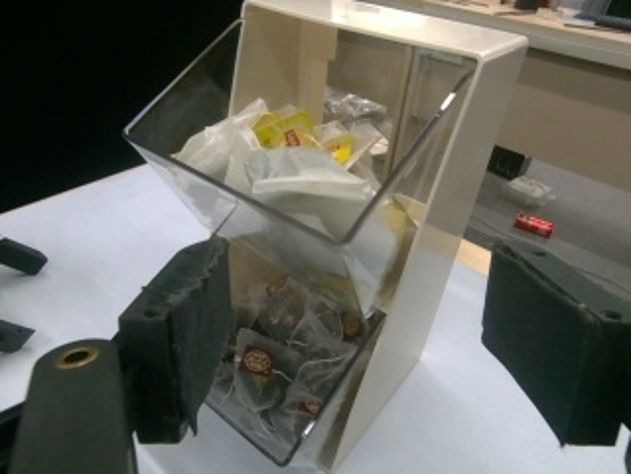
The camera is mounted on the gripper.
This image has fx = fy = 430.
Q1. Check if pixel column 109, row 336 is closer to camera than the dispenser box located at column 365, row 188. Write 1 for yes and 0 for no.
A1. 0

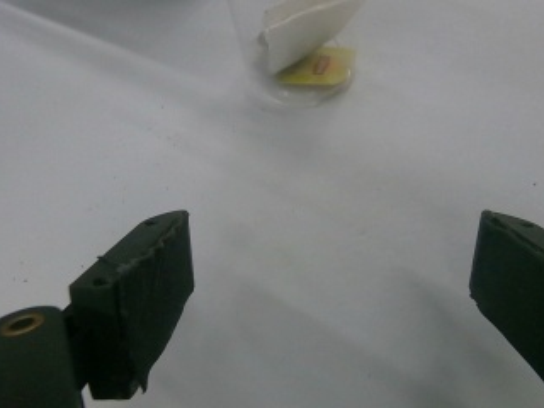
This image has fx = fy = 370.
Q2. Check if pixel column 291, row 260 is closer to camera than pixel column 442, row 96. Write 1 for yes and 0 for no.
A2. 1

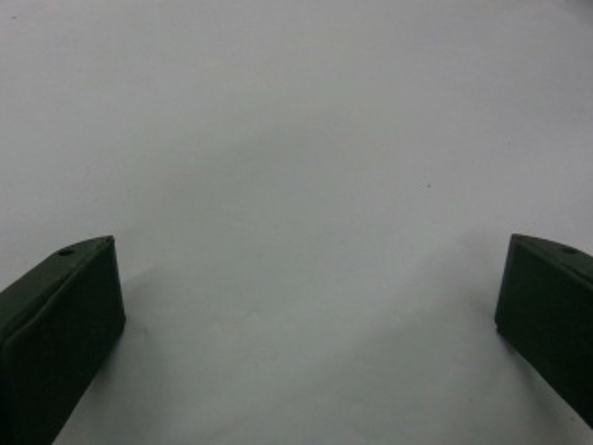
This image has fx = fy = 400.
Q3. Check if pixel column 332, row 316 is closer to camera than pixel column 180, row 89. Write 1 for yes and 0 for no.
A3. 1

